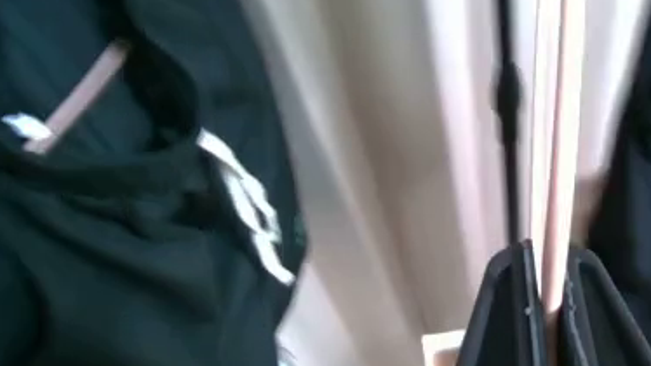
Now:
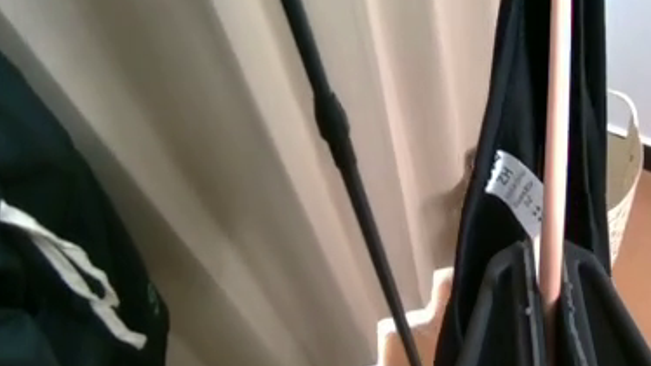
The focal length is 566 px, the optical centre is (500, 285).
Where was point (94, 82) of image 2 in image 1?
[298, 16]
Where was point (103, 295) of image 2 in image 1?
[266, 229]
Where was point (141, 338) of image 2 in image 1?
[287, 275]
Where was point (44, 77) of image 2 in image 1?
[258, 6]
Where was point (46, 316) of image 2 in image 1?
[216, 239]
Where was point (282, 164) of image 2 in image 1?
[443, 123]
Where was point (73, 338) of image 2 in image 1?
[234, 263]
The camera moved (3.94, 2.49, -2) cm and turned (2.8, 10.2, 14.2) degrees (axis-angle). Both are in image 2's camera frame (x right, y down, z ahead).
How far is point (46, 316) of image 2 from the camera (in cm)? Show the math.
Match in image 1: (216, 239)
Lens distortion: too large to triangulate
Depth ≈ 39.2 cm
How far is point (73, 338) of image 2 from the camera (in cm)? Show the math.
Match in image 1: (234, 263)
Lens distortion: small
Corrected for the turn = (234, 263) rotated by (-2.8, -10.2, -14.2) degrees = (105, 376)
Disparity in y = 376 − 338 = 38 px
Pixels from centre = 376 − 285 = 91 px
Depth = (focal length × move down − pixels from centre × move ahead) / disparity = (566 × 2.49 − 91 × (-2)) / 38 = (1409.34 − (-182)) / 38 = 1591.34 / 38 = 41.9 cm
